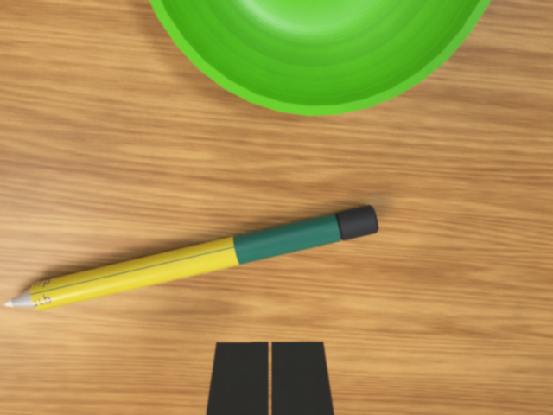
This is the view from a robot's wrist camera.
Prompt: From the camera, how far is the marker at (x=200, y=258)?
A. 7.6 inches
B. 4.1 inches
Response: A

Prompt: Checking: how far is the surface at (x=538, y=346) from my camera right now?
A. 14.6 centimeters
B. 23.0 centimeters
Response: B

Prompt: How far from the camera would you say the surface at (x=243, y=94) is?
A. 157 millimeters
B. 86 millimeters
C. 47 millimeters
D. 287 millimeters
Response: A

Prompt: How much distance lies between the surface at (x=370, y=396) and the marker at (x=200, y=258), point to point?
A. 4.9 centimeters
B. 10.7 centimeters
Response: B

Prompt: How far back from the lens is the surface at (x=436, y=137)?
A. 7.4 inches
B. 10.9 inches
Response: A

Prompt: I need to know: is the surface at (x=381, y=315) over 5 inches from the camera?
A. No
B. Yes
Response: B

